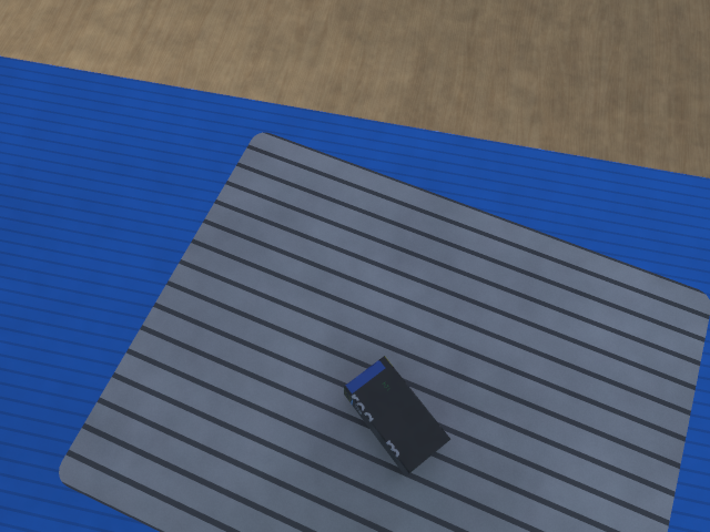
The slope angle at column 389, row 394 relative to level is 0°.
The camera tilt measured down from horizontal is 67°.
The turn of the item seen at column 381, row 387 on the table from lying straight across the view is 53°.
